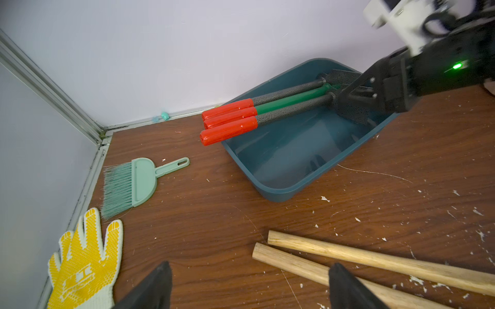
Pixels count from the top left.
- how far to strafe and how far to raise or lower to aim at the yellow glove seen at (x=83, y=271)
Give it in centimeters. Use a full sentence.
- The lateral and vertical move bringing the gripper in line with the yellow glove seen at (x=83, y=271) is 27.8 cm left and 18.8 cm down.
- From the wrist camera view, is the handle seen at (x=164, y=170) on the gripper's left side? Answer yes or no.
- yes
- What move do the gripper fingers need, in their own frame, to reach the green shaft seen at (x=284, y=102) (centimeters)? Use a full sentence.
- Using the gripper's own axes, the move from the fingertips to the green shaft seen at (x=284, y=102) is 8.2 cm right, 3.6 cm up and 34.2 cm forward.
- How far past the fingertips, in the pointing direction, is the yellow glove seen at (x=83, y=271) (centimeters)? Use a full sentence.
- Moving straight along its axis, the tool tip reaches the level of the yellow glove seen at (x=83, y=271) after 12.6 cm.
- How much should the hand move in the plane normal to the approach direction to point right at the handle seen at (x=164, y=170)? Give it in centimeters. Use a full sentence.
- To center the handle seen at (x=164, y=170) on the tool axis, the gripper moves 18.9 cm left and 9.4 cm down.
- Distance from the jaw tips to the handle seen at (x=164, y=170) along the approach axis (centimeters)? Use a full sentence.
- Counting only the direction the gripper points, the handle seen at (x=164, y=170) is ahead of the jaw tips by 28.7 cm.
